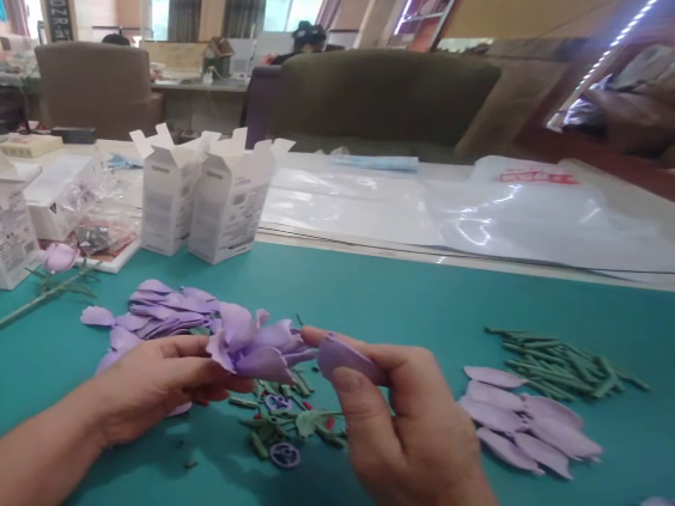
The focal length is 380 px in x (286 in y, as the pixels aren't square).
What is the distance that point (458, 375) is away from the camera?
0.465 meters

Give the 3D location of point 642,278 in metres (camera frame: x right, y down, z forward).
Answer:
(0.424, 0.058, 0.827)

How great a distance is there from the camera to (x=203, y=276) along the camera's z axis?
0.535 meters

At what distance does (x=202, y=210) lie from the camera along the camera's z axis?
49.0cm

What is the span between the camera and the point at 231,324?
279 mm

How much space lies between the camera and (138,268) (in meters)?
0.490

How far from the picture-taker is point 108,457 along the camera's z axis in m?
0.237

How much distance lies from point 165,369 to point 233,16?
6795 mm

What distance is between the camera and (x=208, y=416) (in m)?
0.309

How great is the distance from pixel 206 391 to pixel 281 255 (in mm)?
371

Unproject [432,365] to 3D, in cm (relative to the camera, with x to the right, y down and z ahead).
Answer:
(4.5, 7.7, 22.8)

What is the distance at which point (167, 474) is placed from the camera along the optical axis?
9.72 inches

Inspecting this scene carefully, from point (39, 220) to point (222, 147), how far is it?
28.3 cm

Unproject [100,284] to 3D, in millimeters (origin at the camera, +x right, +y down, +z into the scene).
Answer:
(-292, 52, 424)

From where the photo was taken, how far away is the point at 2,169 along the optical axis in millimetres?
330
